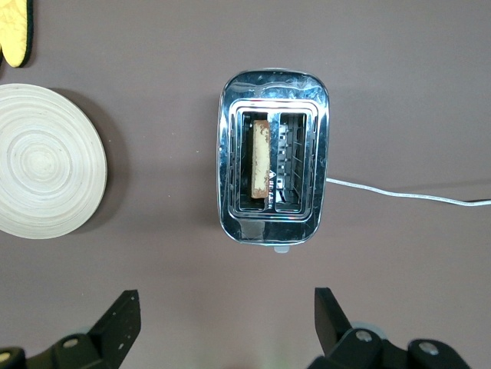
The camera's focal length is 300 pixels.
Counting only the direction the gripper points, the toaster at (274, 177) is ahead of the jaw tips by 26.5 cm.
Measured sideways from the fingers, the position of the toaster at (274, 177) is 5.2 cm to the right.
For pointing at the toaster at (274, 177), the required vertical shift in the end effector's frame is up.
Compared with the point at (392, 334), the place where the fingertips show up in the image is higher.
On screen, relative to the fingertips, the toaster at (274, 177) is higher.
